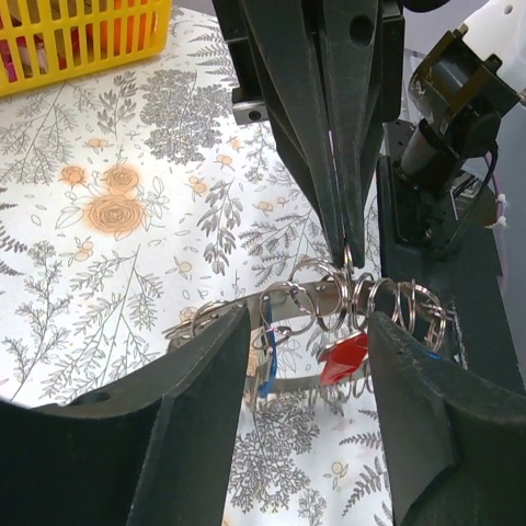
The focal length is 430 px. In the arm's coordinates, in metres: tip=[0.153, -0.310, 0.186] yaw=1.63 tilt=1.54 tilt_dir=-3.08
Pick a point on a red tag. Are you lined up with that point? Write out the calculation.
Red tag: pixel (345, 358)
Spot straight below the gripper: (245, 449)
Gap right in the picture ≈ 0.026 m
Gap up in the picture ≈ 0.006 m
Picture right, in the arm's axes = (cos(yaw), sin(yaw)) = (cos(1.63), sin(1.63)) = (-0.059, 0.998)
Picture up, in the arm's axes = (-sin(yaw), cos(yaw)) = (-0.998, -0.059)
Move = gap right × picture right + gap up × picture up = 0.026 × (-0.059, 0.998) + 0.006 × (-0.998, -0.059) = (-0.008, 0.026) m
Target = tip + move = (0.153, -0.310) + (-0.008, 0.026) = (0.145, -0.284) m
Length of the move = √((-0.008)² + 0.026²) = 0.027 m
Lined up (within 0.02 m)? 0.027 ≥ 0.02, so no
